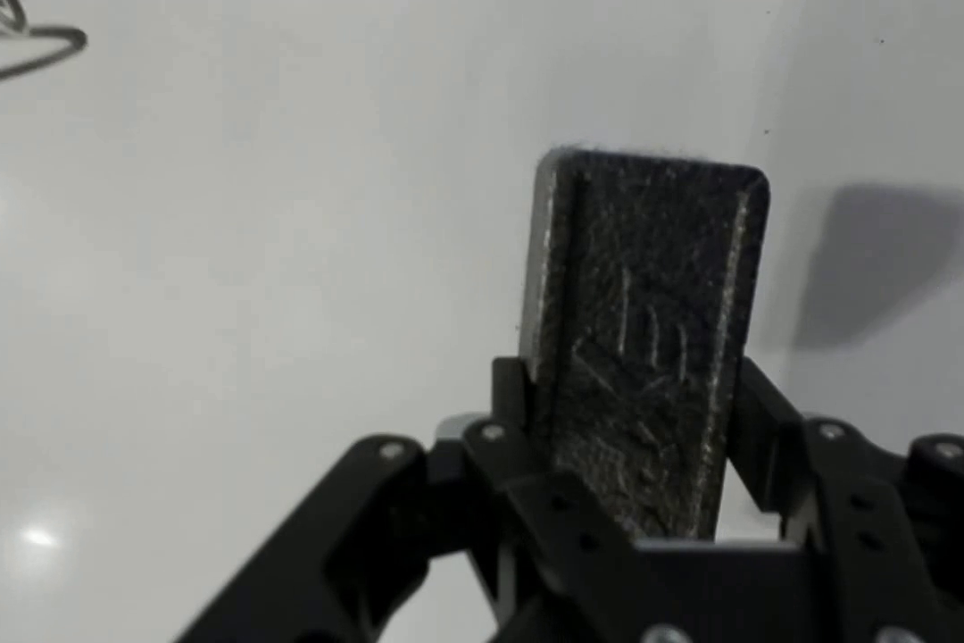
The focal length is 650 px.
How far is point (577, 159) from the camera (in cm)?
14.7
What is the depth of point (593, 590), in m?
0.08
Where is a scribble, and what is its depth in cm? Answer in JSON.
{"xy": [13, 71], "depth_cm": 21.4}
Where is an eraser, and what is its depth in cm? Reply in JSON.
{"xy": [650, 267], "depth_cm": 15.1}
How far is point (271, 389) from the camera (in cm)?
23.3
